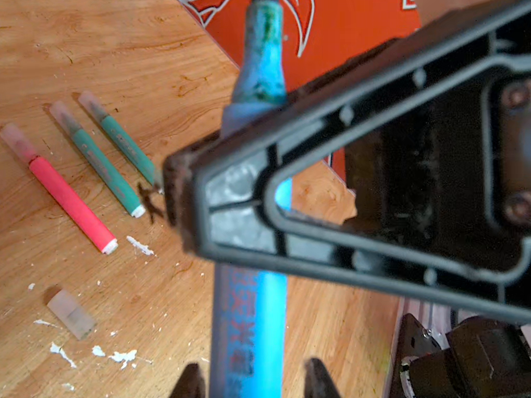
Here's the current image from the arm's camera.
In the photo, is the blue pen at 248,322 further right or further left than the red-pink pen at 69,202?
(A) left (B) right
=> (B) right
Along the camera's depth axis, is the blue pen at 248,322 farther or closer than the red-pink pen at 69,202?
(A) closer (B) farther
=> (A) closer
